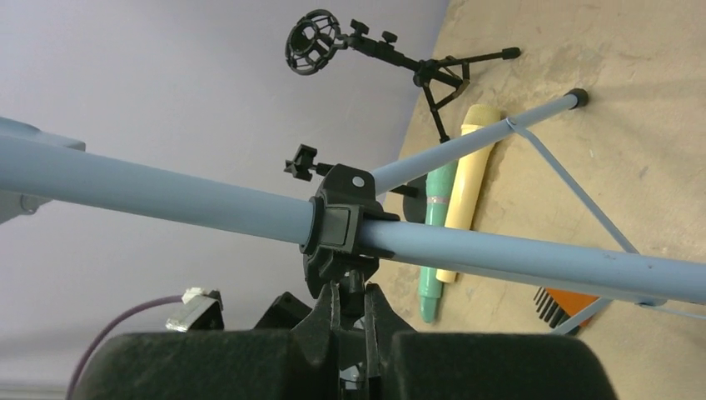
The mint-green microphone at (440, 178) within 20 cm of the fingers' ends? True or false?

false

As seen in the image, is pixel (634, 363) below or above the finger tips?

below

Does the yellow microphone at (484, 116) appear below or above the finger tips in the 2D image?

above

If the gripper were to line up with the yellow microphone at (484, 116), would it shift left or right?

right

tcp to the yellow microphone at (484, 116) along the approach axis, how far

approx. 31.9 cm

